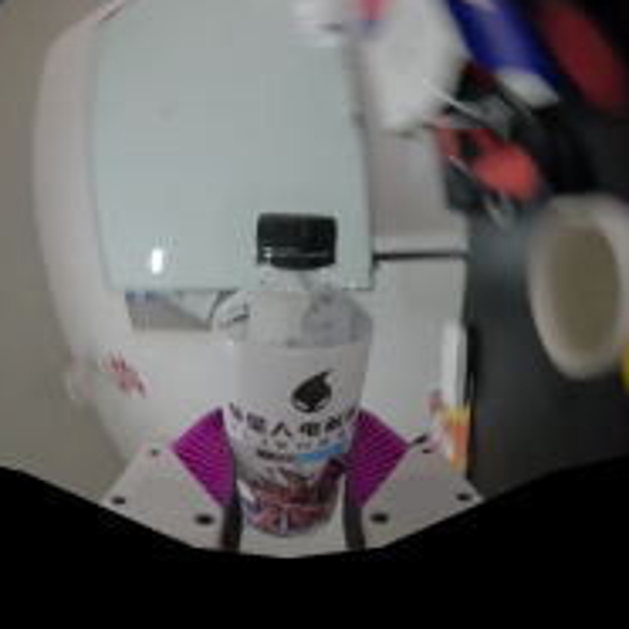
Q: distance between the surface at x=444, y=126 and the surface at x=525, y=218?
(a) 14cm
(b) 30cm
a
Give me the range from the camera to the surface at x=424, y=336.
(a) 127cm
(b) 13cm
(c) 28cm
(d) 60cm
a
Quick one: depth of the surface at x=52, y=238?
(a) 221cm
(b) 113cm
b
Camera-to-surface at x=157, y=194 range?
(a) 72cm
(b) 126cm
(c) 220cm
a
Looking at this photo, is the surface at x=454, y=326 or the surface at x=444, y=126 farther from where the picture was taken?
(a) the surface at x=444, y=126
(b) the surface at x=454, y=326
b
